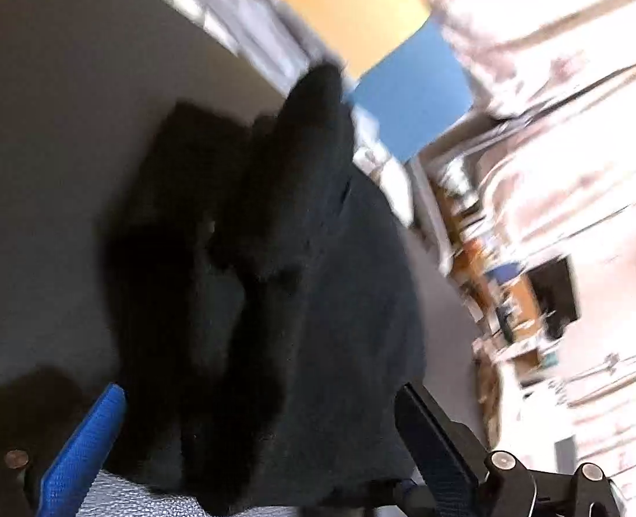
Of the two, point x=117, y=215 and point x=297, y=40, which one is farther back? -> point x=297, y=40
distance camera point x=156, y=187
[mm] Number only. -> 194
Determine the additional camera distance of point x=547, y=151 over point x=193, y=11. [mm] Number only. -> 749
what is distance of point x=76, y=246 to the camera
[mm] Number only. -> 145
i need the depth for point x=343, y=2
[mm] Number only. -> 794
